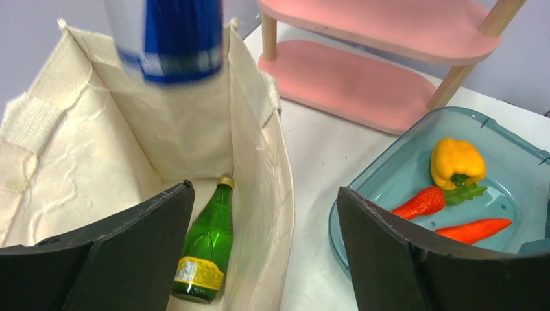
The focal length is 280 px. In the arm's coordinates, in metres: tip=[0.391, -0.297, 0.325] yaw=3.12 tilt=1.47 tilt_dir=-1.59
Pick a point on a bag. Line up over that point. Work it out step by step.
Bag: pixel (107, 137)
Where the gripper would land: (268, 288)
Error right in the image ~ -0.145 m
Error up in the image ~ 0.084 m
Image right, in the arm's axes = (cos(yaw), sin(yaw)) = (cos(3.12), sin(3.12)) = (-1.000, 0.022)
Image up, in the arm's axes = (-sin(yaw), cos(yaw)) = (-0.022, -1.000)
Move = error right * image right + error up * image up = -0.145 * (-1.000, 0.022) + 0.084 * (-0.022, -1.000) = (0.143, -0.087) m
New position = tip + move = (0.391, -0.297) + (0.143, -0.087) = (0.534, -0.384) m
Length of the move = sqrt(0.143**2 + (-0.087)**2) = 0.167 m
Lined up before moving (within 0.02 m)? 0.167 >= 0.02, so no
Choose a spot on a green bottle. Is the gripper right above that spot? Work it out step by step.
Green bottle: pixel (201, 270)
Where the gripper would land: (268, 288)
Error right in the image ~ -0.085 m
Error up in the image ~ 0.009 m
Image right, in the arm's axes = (cos(yaw), sin(yaw)) = (cos(3.12), sin(3.12)) = (-1.000, 0.022)
Image up, in the arm's axes = (-sin(yaw), cos(yaw)) = (-0.022, -1.000)
Move = error right * image right + error up * image up = -0.085 * (-1.000, 0.022) + 0.009 * (-0.022, -1.000) = (0.085, -0.011) m
New position = tip + move = (0.391, -0.297) + (0.085, -0.011) = (0.476, -0.308) m
Length of the move = sqrt(0.085**2 + (-0.011)**2) = 0.086 m
Lined up (within 0.02 m)? 0.086 >= 0.02, so no
